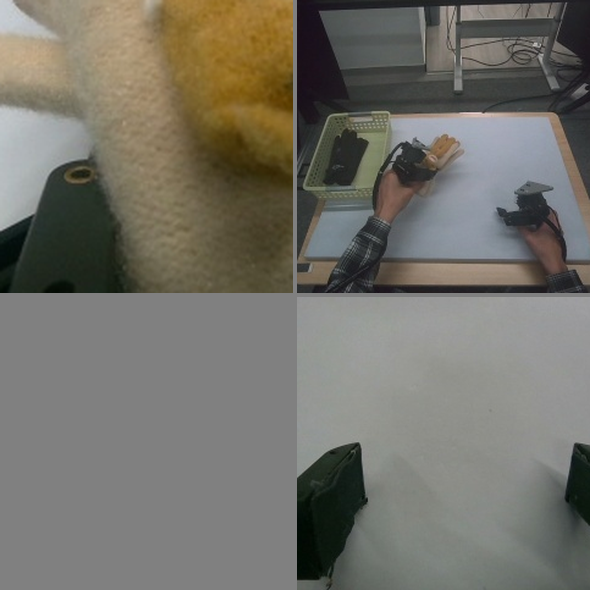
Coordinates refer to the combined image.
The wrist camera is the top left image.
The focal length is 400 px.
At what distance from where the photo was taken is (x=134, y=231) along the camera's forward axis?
0.068m

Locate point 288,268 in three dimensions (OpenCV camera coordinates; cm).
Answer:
(2.4, 2.0, 6.6)

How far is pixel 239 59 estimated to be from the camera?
58 millimetres

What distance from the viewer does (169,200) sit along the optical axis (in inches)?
2.61

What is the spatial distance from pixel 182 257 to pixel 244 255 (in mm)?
10

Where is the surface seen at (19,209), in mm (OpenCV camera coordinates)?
(-57, 28, 189)

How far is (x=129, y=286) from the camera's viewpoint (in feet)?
0.224

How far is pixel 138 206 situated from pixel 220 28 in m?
0.032

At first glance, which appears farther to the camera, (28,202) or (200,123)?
(28,202)

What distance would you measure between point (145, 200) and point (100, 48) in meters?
0.028

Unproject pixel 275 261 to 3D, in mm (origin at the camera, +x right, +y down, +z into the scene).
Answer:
(22, 19, 65)

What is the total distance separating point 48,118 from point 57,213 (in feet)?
0.453

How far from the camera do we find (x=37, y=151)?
0.198 meters

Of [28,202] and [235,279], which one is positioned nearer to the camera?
[235,279]

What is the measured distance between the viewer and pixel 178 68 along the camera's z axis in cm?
6.5

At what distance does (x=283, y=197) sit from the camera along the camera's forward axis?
0.065 m

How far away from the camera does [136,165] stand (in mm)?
68

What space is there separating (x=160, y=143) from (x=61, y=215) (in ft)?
0.069

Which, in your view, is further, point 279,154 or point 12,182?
point 12,182

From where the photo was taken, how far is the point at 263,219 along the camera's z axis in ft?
0.213

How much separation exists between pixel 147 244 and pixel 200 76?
2.9 centimetres
